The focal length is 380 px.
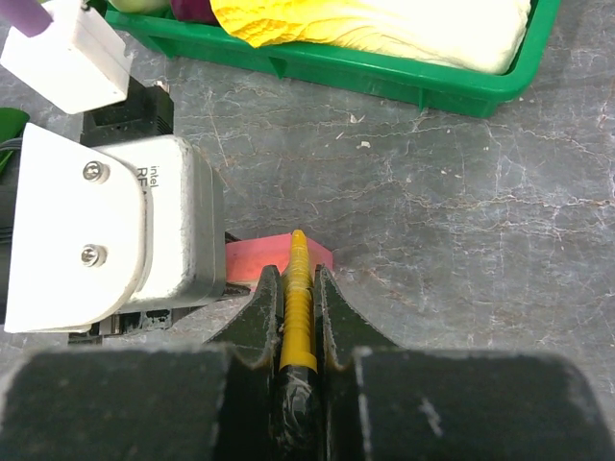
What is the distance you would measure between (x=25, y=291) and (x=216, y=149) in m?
0.272

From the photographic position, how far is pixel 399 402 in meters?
0.034

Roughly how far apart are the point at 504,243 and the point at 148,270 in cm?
24.4

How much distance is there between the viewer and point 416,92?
27.3cm

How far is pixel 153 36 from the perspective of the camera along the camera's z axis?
1.093 feet

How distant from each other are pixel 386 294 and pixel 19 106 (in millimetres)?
464

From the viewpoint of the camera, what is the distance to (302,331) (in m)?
0.099

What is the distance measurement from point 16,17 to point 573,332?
29.8 centimetres

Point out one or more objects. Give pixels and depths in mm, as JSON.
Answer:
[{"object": "yellow utility knife", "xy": [300, 307], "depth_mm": 112}]

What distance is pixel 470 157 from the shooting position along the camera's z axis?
276mm

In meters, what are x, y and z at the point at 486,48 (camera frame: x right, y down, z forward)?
(0.108, -0.109, 0.223)

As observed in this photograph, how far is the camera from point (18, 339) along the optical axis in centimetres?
36.0

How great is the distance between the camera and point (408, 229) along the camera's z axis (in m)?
0.278

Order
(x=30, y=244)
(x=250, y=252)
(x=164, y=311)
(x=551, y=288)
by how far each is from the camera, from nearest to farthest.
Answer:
(x=30, y=244) < (x=164, y=311) < (x=250, y=252) < (x=551, y=288)

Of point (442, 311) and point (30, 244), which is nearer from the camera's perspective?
point (30, 244)

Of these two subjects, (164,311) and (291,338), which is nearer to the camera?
(291,338)

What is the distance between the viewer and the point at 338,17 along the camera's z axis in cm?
24.0

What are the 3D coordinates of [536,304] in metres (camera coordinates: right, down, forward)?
(0.152, 0.049, 0.244)
